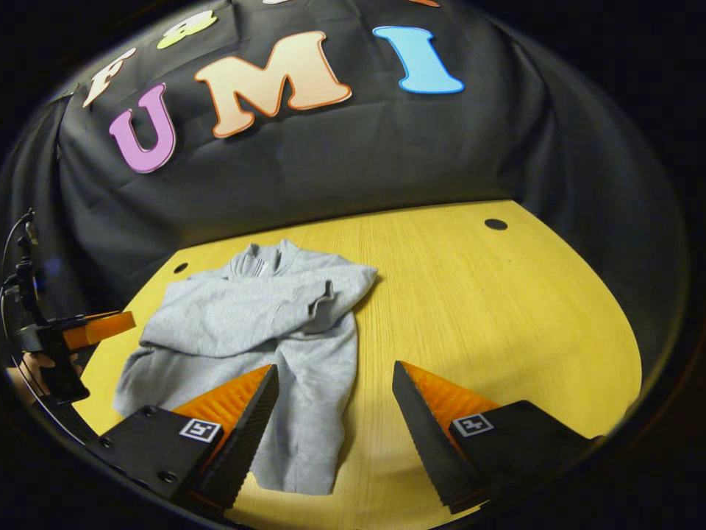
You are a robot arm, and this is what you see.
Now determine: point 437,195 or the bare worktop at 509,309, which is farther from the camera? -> point 437,195
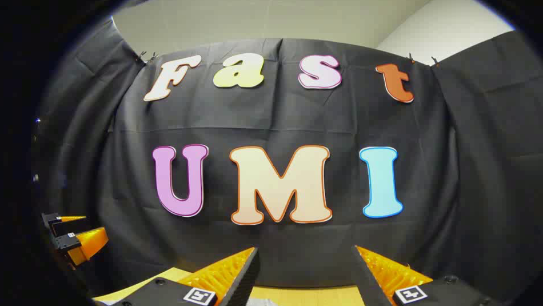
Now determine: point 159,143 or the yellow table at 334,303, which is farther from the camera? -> point 159,143
